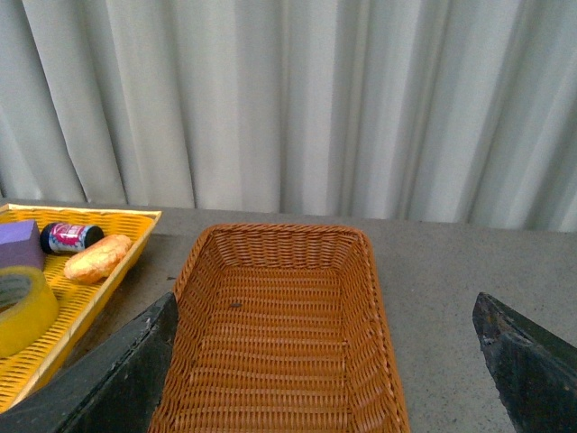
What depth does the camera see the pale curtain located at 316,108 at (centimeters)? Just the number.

60.7

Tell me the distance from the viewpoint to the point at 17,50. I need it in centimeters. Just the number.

57.1

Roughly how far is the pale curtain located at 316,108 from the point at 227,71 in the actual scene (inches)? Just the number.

6.2

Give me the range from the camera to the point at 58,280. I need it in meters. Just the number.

0.516

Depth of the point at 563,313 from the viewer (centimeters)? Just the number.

47.9

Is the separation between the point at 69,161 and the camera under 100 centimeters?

yes

